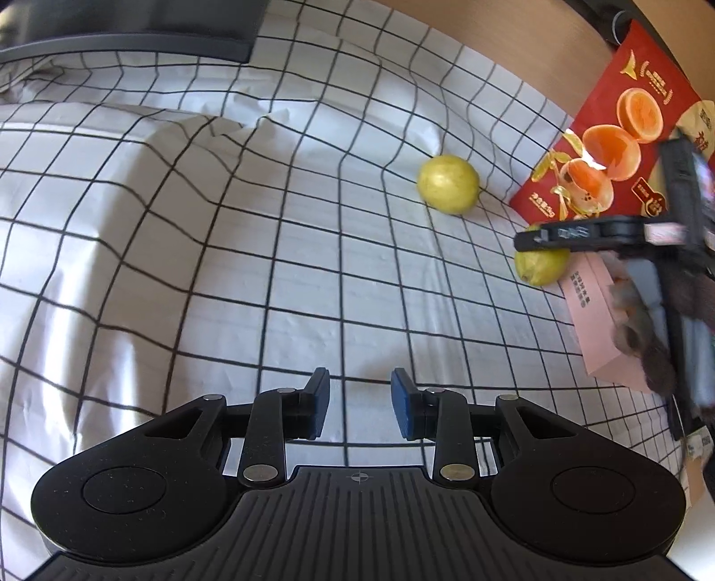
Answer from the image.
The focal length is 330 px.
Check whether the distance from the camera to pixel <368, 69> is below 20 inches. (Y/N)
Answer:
Y
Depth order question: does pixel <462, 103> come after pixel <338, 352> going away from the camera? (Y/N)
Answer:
Y
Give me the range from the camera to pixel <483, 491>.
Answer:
About 2.1 inches
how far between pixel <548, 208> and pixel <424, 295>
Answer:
About 11.0 inches
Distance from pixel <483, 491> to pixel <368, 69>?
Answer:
About 13.7 inches
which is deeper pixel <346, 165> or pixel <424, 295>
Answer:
Pixel <346, 165>
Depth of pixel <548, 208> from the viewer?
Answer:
About 15.4 inches
